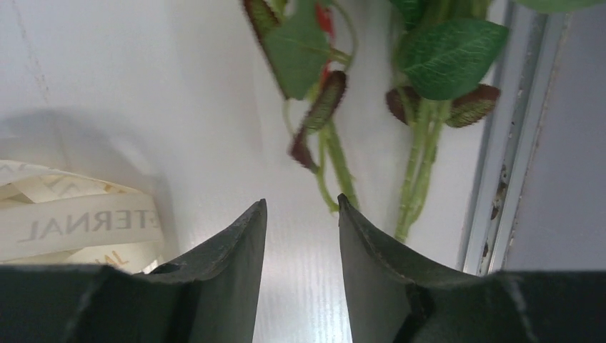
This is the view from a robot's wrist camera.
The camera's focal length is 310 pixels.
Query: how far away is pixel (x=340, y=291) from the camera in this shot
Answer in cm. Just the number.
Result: 19.8
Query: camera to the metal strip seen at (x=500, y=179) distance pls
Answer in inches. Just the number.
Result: 6.7
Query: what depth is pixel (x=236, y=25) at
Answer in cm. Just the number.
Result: 13.8
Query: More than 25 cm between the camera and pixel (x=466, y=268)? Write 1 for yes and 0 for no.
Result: 0
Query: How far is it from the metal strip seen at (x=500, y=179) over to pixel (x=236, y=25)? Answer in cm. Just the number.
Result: 16.0
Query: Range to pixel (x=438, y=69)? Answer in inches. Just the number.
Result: 5.1
